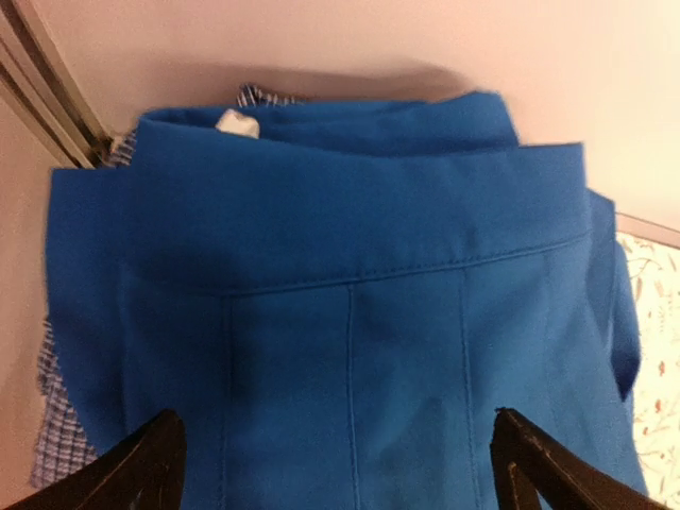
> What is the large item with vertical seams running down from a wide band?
It looks like a folded piece of blue fabric, possibly a garment.
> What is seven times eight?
Fifty-six
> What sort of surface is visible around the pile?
A plain, pale pinkish-beige surface
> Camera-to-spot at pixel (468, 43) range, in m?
0.145 metres
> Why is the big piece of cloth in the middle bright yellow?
It isn't yellow; the big cloth in the middle is blue.
